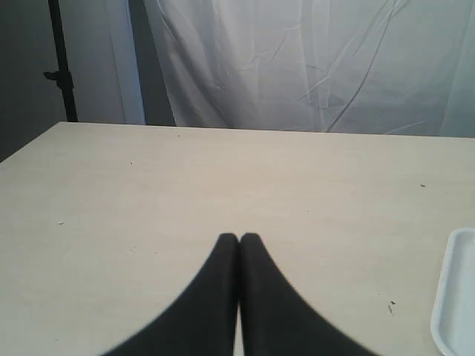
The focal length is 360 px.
<question>How far should you strafe to line up with the tray at (456, 297)? (Unit: centimetres)</question>
<answer>19.8 right</answer>
<question>Along the gripper's forward direction, how far do the fingertips have left to the tray at (456, 297)? (Unit: centimetres)</question>
<answer>16.8</answer>
